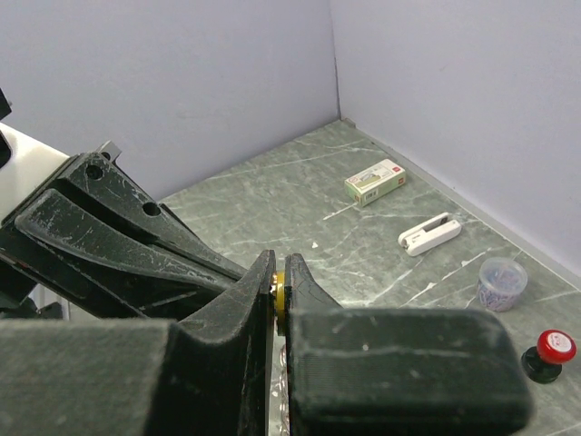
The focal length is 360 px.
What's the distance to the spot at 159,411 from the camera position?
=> 1.2 inches
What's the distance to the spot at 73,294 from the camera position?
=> 7.1 inches
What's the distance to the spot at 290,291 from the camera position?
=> 3.8 inches
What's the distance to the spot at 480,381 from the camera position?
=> 1.2 inches
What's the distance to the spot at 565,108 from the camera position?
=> 17.9 inches
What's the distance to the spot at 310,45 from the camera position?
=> 31.7 inches
